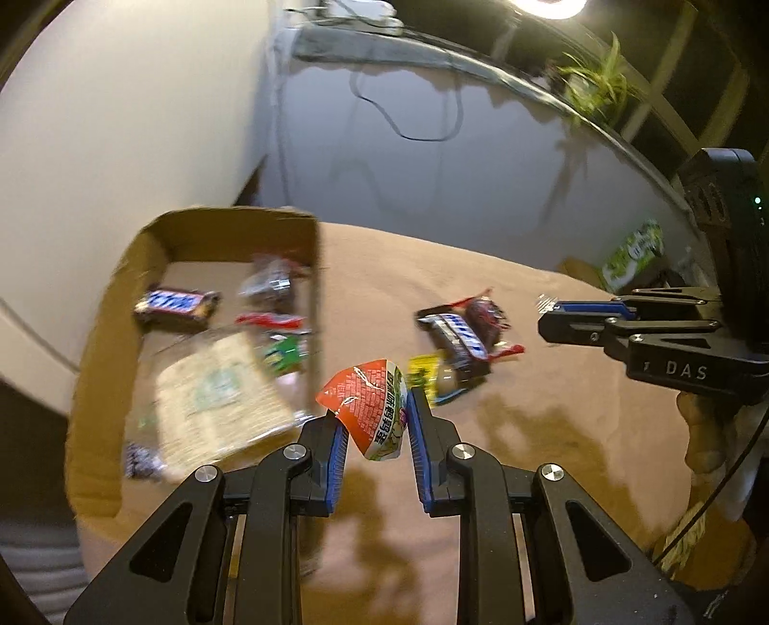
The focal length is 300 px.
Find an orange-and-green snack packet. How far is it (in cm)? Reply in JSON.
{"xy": [367, 413], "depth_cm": 9.9}
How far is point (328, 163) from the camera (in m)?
0.627
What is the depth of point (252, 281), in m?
0.226
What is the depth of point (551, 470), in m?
0.062
